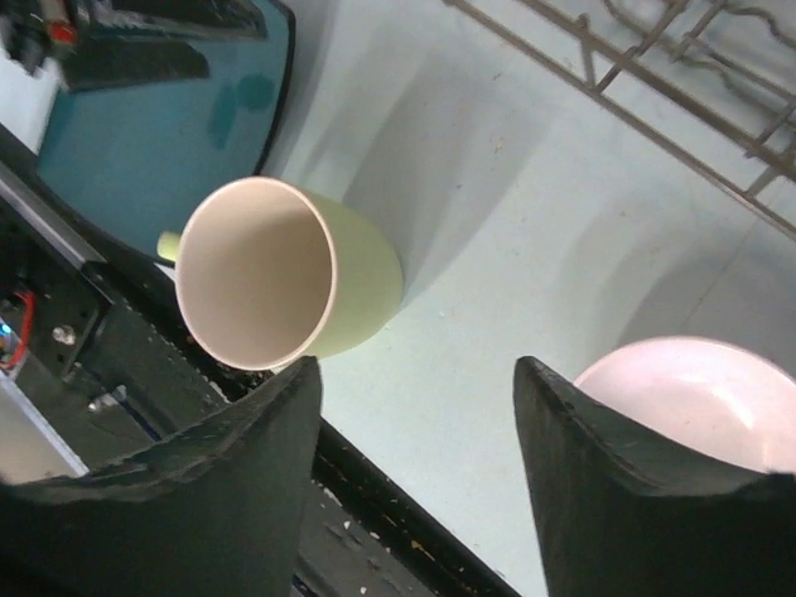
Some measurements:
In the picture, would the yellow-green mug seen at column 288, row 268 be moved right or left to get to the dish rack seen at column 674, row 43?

right

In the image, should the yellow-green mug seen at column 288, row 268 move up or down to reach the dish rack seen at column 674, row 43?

up

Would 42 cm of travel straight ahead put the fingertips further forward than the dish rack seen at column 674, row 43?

yes

